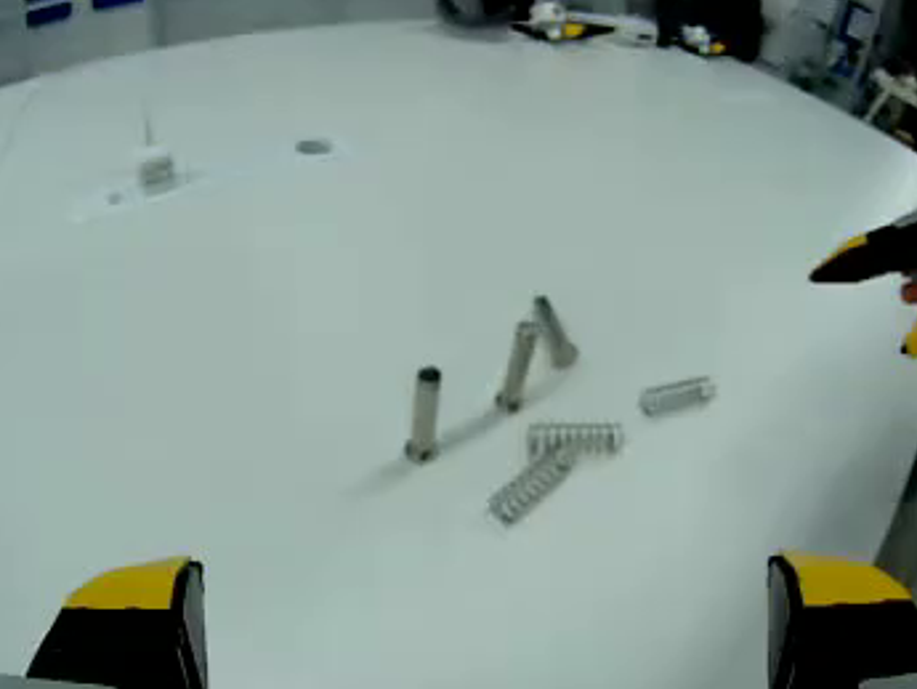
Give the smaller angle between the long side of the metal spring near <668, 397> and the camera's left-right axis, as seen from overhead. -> Approx. 19°.
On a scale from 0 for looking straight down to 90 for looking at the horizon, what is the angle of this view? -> Approx. 48°.
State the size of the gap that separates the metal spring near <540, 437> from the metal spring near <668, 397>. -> Approx. 28mm.
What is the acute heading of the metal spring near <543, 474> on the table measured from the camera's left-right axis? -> Approx. 45°.
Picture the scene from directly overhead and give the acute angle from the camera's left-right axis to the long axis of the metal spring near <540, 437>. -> Approx. 3°.
